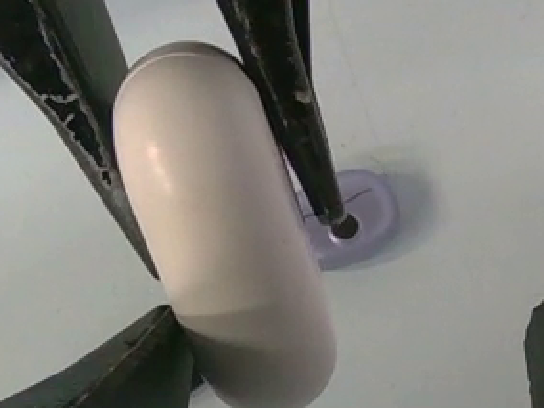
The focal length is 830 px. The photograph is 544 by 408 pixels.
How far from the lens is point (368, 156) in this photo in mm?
461

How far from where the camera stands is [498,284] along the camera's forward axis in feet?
1.406

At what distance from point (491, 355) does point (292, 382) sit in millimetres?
307

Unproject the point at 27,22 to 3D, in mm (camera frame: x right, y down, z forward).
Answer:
(-35, -27, 127)

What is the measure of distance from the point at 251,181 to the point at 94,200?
0.356 meters

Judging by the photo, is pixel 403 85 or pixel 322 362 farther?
pixel 403 85

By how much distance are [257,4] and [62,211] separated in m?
0.360

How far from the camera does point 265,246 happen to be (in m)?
0.127

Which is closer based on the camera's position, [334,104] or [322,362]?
[322,362]

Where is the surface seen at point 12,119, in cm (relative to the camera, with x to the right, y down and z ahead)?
(-14.6, -4.8, 49.1)

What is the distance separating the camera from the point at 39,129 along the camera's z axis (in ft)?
1.598

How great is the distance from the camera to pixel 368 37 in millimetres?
484

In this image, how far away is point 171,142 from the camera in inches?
4.91

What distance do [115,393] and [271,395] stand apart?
0.038 metres

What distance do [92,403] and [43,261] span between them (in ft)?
1.236

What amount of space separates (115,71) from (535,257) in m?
0.329

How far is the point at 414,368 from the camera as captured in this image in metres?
0.419

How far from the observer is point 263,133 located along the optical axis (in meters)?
0.129

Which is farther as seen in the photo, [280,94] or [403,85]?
[403,85]

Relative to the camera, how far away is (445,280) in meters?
0.432

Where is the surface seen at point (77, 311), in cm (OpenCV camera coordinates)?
(-10.1, 5.7, 44.9)
